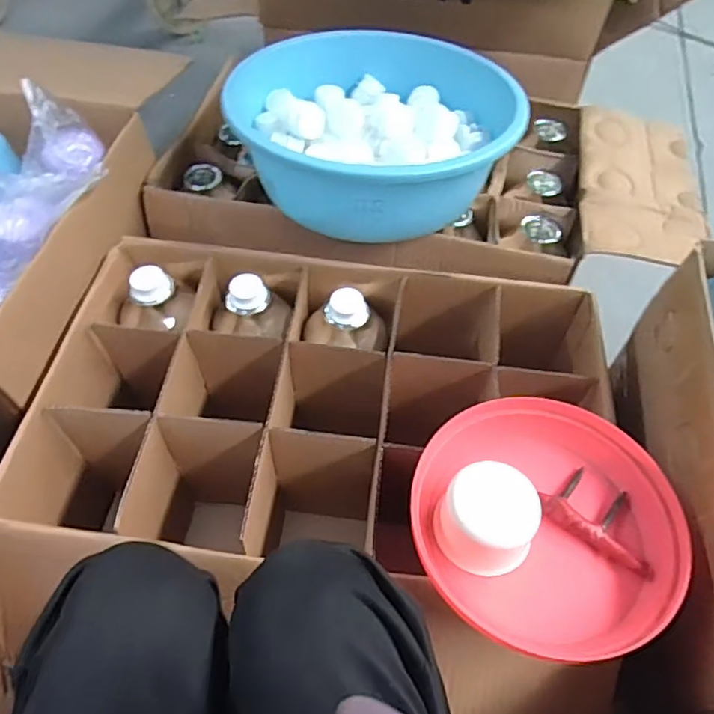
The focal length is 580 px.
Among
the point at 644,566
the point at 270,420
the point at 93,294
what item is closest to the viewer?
the point at 644,566

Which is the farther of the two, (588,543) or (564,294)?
(564,294)

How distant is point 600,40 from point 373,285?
24.11 inches

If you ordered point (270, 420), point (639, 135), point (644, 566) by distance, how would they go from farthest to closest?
point (639, 135)
point (270, 420)
point (644, 566)

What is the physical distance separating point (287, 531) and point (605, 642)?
0.42m

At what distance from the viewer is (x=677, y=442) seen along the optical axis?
1.847ft

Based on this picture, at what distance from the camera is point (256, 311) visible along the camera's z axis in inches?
27.51

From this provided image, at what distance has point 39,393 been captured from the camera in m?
0.60

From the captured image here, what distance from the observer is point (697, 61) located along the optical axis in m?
1.42

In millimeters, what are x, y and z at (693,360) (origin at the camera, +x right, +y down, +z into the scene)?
(325, 3, 559)

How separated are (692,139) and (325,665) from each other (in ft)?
4.47

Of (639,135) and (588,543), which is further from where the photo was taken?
(639,135)

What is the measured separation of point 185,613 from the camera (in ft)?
1.07

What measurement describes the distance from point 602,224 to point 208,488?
0.62 meters

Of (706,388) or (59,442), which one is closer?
(706,388)

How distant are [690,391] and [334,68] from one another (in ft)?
2.06

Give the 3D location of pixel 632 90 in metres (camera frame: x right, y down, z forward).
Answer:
(0.676, -0.652, 1.417)

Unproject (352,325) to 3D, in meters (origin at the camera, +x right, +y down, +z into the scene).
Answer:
(-0.005, -0.037, 0.689)

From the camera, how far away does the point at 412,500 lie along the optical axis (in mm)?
503

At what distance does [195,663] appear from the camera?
320 millimetres

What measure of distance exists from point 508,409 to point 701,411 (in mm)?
170

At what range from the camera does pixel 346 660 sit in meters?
0.30

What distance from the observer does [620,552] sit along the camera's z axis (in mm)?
500
